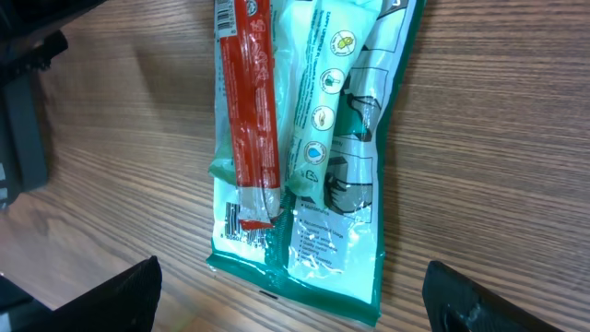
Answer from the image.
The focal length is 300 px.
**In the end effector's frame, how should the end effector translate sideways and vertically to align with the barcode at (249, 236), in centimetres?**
3.3 cm left, 7.2 cm down

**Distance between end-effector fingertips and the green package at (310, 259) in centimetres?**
approximately 11.1 cm

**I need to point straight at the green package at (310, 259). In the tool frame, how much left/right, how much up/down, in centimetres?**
1.2 cm right, 7.0 cm down

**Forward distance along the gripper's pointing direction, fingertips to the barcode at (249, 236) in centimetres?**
approximately 11.2 cm

